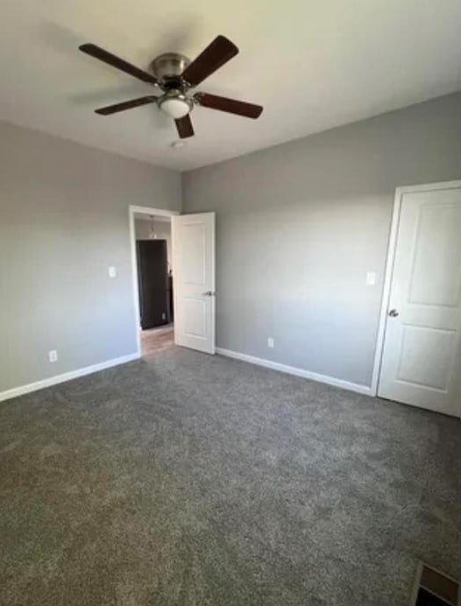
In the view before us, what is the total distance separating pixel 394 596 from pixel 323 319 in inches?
96.4

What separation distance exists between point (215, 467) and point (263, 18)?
8.84ft

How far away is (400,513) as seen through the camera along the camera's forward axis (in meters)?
1.74

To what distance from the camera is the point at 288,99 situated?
260 centimetres

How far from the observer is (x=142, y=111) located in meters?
2.73

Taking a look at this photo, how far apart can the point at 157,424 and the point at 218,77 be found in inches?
107

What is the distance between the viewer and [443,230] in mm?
2695

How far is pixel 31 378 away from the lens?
324cm

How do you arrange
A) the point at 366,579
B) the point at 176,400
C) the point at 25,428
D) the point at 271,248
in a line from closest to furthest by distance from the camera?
1. the point at 366,579
2. the point at 25,428
3. the point at 176,400
4. the point at 271,248

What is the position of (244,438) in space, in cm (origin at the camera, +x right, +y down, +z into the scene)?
(12, 109, 246)

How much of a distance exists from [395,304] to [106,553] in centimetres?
291

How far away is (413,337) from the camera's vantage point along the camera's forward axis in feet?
9.61

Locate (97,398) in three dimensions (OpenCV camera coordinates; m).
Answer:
(-1.35, 0.97, 3.10)

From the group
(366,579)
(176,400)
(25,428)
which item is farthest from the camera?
(176,400)

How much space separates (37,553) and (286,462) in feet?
5.01

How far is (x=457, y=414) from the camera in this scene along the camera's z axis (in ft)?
9.05

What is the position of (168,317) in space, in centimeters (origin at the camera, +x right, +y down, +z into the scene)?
(-129, 32, 647)

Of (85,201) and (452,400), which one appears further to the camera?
(85,201)

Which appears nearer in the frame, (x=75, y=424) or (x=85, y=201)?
(x=75, y=424)

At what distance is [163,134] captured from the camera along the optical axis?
3238 mm

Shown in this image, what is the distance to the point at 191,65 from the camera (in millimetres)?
1744

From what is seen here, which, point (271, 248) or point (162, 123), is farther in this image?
point (271, 248)

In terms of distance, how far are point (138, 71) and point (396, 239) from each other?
243 cm
